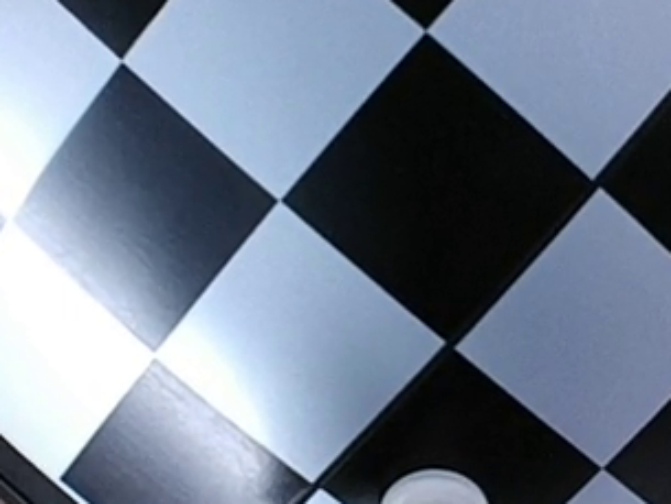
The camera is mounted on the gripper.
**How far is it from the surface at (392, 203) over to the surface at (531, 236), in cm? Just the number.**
2.0

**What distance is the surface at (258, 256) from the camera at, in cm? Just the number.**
10.8

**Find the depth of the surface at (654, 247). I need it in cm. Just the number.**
10.2

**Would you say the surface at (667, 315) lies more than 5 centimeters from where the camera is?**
yes

